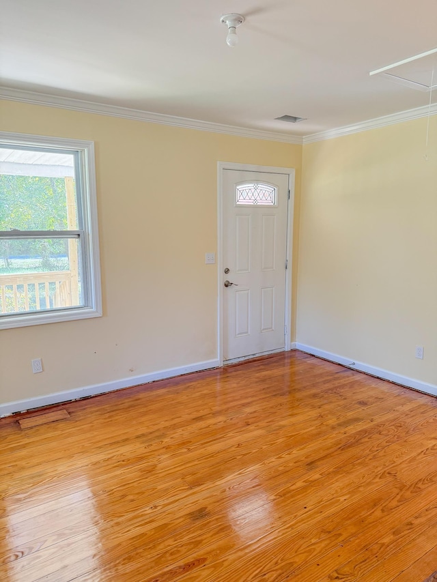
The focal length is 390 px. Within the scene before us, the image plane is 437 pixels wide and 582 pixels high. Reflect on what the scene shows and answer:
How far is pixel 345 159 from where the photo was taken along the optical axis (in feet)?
13.6

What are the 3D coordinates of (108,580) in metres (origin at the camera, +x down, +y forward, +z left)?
(1.27, 1.69, 0.48)

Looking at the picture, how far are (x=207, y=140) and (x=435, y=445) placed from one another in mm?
3325

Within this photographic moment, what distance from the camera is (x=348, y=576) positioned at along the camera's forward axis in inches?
67.4

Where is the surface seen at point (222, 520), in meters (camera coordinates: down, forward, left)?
(1.22, 2.04, -0.02)

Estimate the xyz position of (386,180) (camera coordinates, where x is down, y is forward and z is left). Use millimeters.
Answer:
(-1080, 3775, -1644)

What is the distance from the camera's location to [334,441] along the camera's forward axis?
2.80m

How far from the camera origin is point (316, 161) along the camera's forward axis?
176 inches

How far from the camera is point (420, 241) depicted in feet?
11.6

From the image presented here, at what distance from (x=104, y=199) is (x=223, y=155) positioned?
1.38 metres

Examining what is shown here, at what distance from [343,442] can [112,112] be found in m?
3.27

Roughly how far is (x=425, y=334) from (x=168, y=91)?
307cm

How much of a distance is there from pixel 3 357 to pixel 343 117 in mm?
3721

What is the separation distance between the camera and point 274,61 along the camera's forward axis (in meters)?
2.42

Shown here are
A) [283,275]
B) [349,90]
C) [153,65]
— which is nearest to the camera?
[153,65]

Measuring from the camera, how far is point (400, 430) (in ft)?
9.67

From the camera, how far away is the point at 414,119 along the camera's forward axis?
349 cm

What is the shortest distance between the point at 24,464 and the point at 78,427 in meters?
0.52

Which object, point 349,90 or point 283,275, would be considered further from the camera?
point 283,275

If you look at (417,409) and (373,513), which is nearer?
(373,513)

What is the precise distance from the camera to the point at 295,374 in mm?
4129

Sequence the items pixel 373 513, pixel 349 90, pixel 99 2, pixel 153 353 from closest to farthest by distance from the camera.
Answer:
pixel 99 2 < pixel 373 513 < pixel 349 90 < pixel 153 353

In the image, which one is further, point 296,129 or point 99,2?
point 296,129
